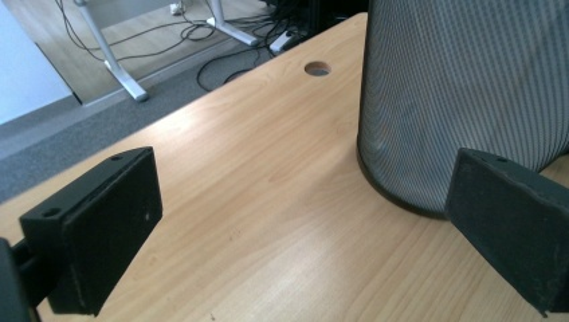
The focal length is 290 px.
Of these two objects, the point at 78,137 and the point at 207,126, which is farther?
the point at 78,137

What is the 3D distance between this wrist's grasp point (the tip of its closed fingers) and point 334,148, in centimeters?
30.0

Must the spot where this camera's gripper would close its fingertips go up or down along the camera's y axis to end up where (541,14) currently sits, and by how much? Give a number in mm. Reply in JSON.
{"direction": "up", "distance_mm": 92}

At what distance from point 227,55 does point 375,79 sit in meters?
1.70

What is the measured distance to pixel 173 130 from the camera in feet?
1.46

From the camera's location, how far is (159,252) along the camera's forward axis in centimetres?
31.8

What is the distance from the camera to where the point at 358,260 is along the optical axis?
0.30m

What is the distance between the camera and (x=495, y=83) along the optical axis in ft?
0.69

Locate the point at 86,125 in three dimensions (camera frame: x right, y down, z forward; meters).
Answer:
(-1.000, -0.181, 1.460)

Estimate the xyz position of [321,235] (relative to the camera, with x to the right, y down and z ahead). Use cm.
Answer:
(4.1, 8.2, 32.2)

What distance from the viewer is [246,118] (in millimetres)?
455

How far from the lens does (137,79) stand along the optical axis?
1.70 m

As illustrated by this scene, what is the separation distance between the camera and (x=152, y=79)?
169.2 cm

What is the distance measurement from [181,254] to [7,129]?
1.64 metres

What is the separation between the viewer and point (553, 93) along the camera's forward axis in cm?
20.6

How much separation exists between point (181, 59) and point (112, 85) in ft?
1.40

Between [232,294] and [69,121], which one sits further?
[69,121]

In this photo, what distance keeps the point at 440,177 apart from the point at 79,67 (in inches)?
85.09

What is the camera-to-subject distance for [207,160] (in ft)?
1.32

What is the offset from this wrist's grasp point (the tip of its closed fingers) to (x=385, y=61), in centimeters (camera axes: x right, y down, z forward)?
(7.8, -8.9, 14.2)

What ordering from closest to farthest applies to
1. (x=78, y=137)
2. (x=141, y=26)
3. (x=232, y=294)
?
(x=232, y=294) < (x=78, y=137) < (x=141, y=26)

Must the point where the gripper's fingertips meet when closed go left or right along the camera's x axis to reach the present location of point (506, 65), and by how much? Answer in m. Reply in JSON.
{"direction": "right", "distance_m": 0.144}

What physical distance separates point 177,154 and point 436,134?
326 millimetres

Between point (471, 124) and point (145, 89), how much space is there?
171.9 cm

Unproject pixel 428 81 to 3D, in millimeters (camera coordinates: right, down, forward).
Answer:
(116, -65, 234)

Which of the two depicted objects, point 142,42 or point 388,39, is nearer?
point 388,39

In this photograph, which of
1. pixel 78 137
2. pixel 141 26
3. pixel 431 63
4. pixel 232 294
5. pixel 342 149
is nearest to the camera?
pixel 431 63
